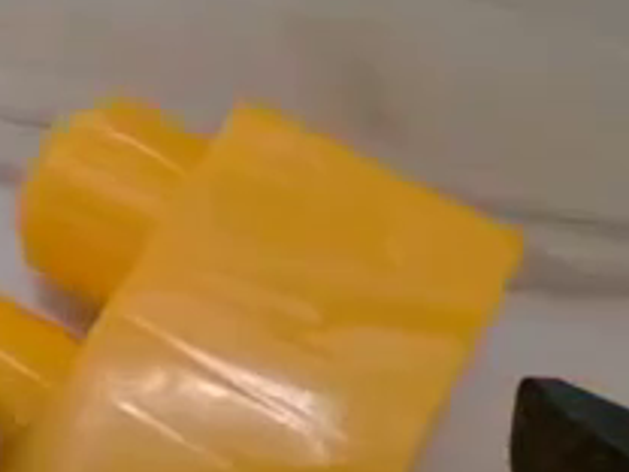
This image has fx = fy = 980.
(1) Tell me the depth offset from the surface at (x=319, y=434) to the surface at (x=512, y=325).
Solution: Approx. 0.046 m.
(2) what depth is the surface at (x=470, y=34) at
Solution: Approx. 0.161 m.
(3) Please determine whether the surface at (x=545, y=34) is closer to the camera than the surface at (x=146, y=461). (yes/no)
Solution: No.
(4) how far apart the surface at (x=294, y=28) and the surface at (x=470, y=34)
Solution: Approx. 0.028 m.
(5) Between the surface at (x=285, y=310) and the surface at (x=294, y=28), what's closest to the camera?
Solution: The surface at (x=285, y=310).
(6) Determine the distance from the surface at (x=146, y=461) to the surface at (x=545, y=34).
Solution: Approx. 0.100 m.
